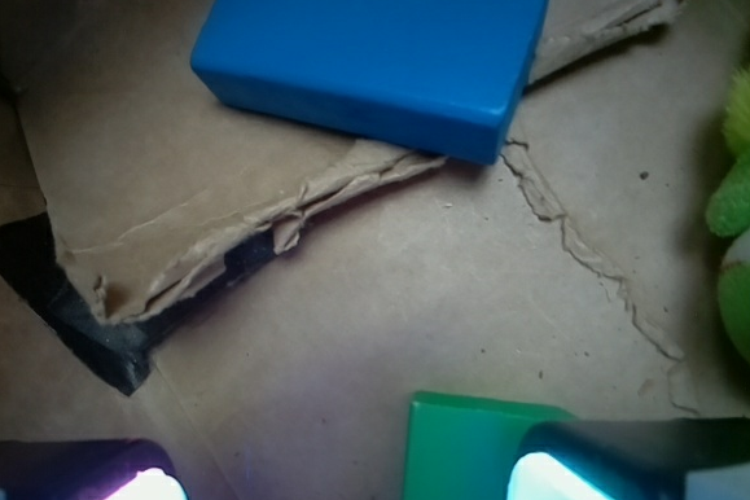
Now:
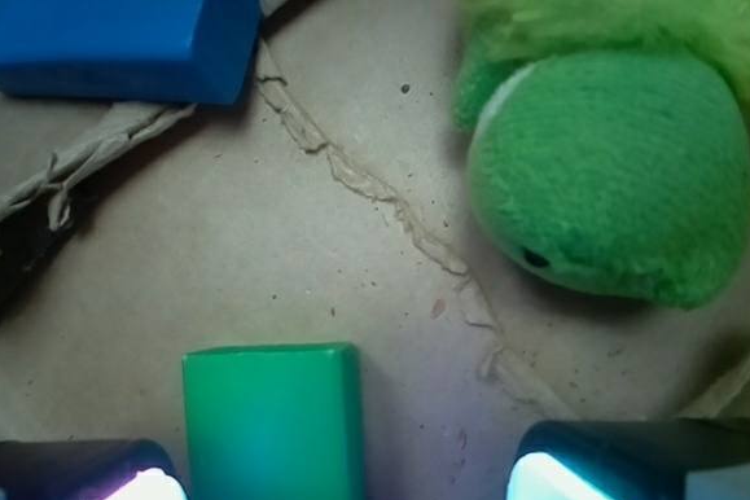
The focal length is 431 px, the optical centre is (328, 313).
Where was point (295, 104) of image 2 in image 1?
[537, 171]
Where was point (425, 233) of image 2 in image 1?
[647, 315]
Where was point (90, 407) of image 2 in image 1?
[268, 429]
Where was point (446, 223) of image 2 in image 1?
[666, 308]
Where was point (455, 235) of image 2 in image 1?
[673, 321]
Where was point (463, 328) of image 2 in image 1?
[667, 409]
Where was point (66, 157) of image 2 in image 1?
[316, 188]
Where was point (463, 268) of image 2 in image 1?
[680, 354]
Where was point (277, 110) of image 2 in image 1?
[517, 174]
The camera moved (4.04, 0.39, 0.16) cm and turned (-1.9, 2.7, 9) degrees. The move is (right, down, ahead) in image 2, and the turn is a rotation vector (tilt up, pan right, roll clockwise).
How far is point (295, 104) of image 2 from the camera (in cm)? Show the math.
In image 1: (537, 171)
Lens distortion: small
With the camera's turn undone = (537, 171) rotated by (1.9, -2.7, -9) degrees = (490, 129)
Shift in x = 490 − 295 = 195 px
Pixels from centre = 490 − 328 = 162 px
Depth = (focal length × move right − pixels from centre × move ahead) / shift = (431 × 4.04 − 162 × 0.16) / 195 = (1741.24 − 25.92) / 195 = 1715.32 / 195 = 8.8 cm
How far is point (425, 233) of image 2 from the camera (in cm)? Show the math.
In image 1: (647, 315)
Lens distortion: too large to triangulate
Depth ≈ 8.4 cm
